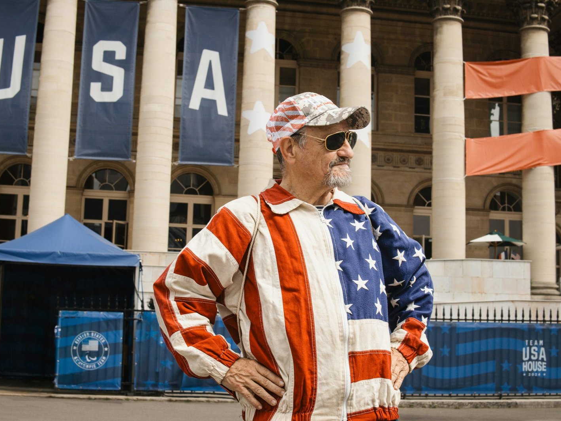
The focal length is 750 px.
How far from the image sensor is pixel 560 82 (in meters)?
22.1

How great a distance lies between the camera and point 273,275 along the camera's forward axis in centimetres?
246

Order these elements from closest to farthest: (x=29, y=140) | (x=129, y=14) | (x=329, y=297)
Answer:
(x=329, y=297), (x=129, y=14), (x=29, y=140)

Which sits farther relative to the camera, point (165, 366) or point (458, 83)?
point (458, 83)

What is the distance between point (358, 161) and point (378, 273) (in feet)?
62.6

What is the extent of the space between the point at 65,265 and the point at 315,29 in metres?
17.2

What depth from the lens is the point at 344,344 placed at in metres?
2.42

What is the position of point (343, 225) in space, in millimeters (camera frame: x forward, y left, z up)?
(2626, -221, -52)

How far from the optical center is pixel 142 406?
35.4 feet

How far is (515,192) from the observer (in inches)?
1125

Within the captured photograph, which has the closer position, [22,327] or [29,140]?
[22,327]

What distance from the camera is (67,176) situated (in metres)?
25.3

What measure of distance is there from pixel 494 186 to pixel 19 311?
19848 millimetres

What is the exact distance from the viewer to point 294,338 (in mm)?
2365

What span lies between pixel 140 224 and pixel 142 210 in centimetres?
37

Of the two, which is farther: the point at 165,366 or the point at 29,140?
the point at 29,140

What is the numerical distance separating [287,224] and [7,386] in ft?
37.6

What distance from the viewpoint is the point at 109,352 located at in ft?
38.4

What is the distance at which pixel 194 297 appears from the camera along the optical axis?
2.43 meters

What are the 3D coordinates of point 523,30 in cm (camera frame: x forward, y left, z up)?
(2407, -781, 579)

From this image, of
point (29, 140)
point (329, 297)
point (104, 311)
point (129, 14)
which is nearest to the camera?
point (329, 297)

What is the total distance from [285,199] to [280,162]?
26 centimetres

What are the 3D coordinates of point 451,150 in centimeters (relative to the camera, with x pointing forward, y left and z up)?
(2223, -508, 179)
